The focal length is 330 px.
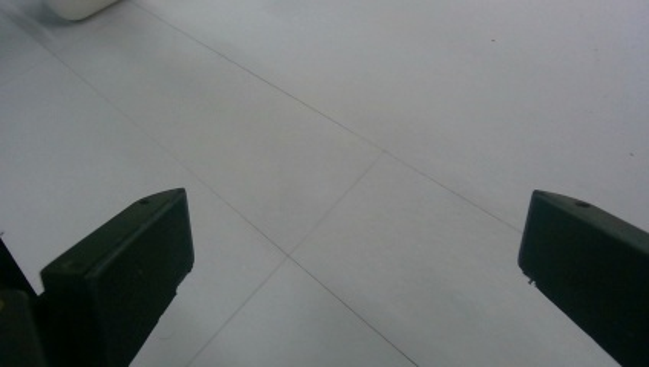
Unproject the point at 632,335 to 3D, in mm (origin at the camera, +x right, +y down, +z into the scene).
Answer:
(59, 29, 63)

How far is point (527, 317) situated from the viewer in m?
0.165

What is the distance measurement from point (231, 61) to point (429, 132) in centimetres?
17.3

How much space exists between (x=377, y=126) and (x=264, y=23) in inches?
6.26

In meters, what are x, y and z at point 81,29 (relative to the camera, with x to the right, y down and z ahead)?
(-0.237, -0.150, 0.323)

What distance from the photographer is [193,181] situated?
0.222 meters

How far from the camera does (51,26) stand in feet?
1.083

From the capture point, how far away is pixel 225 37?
299mm

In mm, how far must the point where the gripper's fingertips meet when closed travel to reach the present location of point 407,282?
88

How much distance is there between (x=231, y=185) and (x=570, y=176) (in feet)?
0.693

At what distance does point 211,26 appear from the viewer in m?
0.310

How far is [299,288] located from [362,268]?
3.6 centimetres

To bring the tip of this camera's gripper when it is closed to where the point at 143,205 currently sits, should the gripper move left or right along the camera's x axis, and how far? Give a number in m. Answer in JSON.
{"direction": "left", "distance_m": 0.053}

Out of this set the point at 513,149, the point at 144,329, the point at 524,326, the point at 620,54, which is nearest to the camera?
the point at 144,329

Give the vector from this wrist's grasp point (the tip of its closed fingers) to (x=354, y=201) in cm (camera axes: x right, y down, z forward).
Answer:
(1.0, 0.5, 9.3)

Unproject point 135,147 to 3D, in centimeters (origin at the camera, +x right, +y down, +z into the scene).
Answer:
(-13.7, -2.6, 24.1)

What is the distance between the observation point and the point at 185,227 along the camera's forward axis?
0.285 ft

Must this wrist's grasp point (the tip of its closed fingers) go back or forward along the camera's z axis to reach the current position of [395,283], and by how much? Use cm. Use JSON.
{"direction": "forward", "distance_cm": 6.6}

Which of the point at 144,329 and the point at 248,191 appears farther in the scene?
the point at 248,191

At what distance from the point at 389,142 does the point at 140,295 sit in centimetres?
18.5

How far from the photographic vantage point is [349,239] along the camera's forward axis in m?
0.193

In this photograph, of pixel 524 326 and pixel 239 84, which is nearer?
pixel 524 326

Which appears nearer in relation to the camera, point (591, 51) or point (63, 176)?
point (63, 176)

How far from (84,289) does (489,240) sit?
0.613 ft

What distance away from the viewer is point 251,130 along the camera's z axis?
0.240m

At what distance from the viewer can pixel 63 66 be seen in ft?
0.974

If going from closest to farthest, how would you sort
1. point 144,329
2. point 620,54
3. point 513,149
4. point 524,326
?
point 144,329, point 524,326, point 513,149, point 620,54
